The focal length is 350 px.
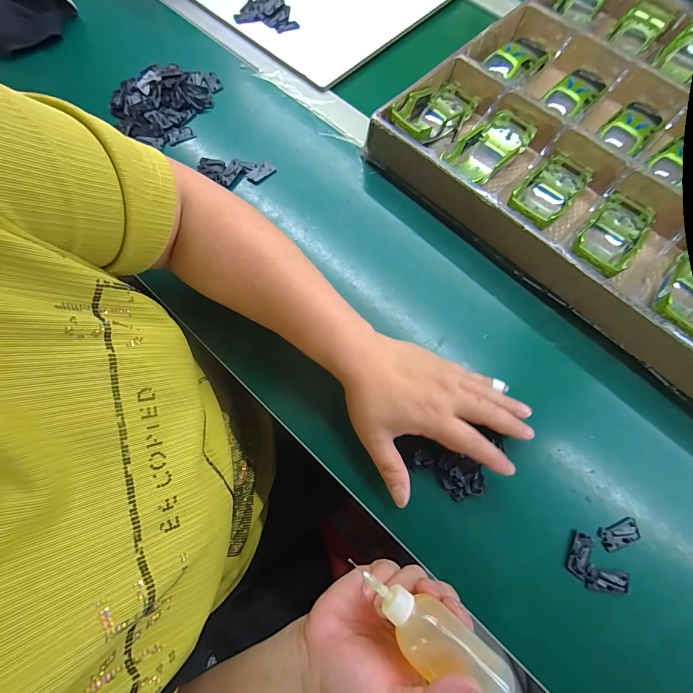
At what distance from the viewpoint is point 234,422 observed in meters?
0.391

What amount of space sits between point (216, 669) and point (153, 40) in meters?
0.765

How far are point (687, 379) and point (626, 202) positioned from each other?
20.2 cm

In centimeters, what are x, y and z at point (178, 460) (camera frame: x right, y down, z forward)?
(-11.0, 7.5, 22.7)

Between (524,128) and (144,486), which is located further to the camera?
(524,128)

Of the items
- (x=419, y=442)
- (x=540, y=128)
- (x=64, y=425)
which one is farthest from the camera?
(x=540, y=128)

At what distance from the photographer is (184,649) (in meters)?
0.201

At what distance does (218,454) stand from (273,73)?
482 mm

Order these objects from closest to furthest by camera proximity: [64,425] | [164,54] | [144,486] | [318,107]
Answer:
[64,425]
[144,486]
[318,107]
[164,54]

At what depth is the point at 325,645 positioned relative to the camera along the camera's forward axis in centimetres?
24.2

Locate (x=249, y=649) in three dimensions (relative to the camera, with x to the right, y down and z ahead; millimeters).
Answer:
(-80, 251, 286)

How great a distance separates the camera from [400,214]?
40.3 cm

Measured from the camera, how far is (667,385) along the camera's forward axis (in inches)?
13.21

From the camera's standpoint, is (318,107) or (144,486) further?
(318,107)

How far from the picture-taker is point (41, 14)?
0.454m

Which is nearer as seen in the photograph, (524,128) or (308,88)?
(524,128)

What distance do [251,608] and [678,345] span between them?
0.561 m

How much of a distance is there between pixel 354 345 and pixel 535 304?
0.694 ft

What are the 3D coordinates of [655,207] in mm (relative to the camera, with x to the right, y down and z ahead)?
(334, -150, 374)

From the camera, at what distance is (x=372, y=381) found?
0.945 ft

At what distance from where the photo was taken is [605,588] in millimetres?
283

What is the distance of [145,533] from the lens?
0.655 ft

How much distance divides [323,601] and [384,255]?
68.6cm
